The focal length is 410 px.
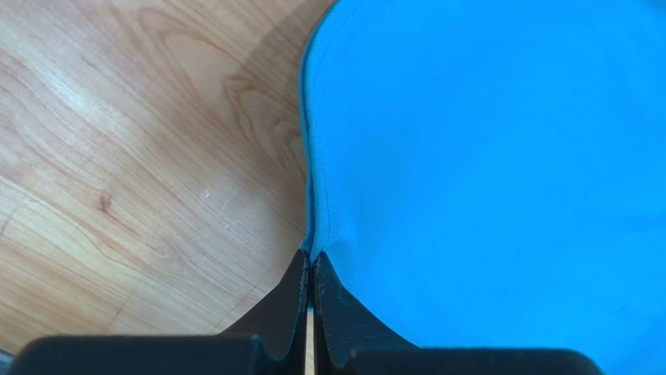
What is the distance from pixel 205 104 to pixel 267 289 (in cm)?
10.7

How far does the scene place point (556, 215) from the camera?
29.8 centimetres

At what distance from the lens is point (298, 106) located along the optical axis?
206mm

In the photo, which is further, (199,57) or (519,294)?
(519,294)

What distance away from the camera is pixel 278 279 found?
0.231 meters

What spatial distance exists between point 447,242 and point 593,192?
0.401 feet

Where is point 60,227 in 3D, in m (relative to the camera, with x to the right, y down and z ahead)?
(-0.124, 0.018, 0.181)

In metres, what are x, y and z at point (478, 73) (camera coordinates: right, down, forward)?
(0.081, -0.063, 0.238)

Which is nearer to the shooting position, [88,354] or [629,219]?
[88,354]

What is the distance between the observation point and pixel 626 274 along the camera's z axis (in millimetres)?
349

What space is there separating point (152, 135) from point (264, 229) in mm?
74

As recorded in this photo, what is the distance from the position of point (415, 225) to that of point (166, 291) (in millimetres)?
147

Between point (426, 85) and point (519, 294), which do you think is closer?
point (426, 85)

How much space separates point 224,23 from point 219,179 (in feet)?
0.233

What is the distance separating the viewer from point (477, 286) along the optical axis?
0.957 ft

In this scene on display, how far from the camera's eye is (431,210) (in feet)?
0.840

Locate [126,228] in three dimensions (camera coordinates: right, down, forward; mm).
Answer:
(-99, 20, 192)

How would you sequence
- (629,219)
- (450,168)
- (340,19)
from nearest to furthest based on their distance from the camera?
1. (340,19)
2. (450,168)
3. (629,219)

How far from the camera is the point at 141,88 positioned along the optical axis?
0.177 meters

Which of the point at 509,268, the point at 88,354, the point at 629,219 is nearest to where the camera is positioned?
the point at 88,354

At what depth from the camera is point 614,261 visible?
33.8 centimetres

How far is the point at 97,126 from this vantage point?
0.175 metres

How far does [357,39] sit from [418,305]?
0.567ft
